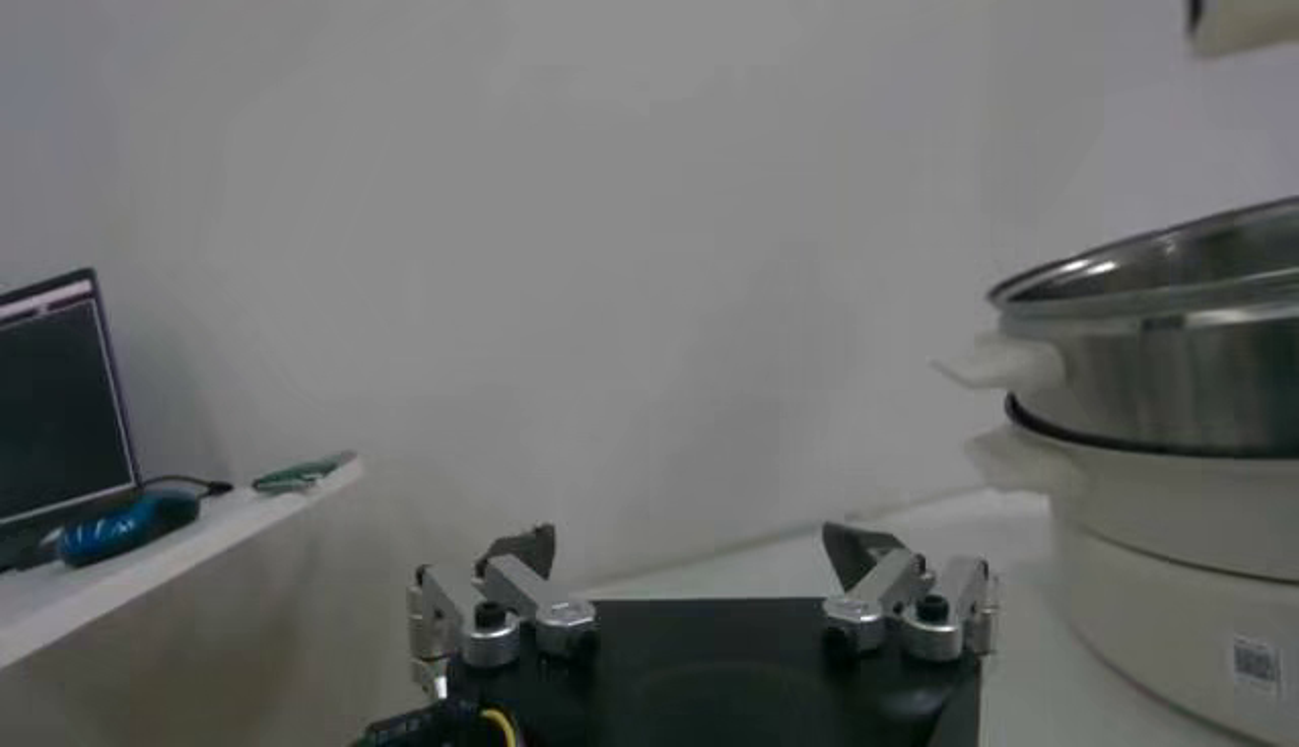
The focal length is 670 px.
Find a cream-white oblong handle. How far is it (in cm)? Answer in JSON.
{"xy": [1011, 364], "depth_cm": 33.9}
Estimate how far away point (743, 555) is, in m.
0.673
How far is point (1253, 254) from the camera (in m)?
0.424
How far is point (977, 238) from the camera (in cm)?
63.5
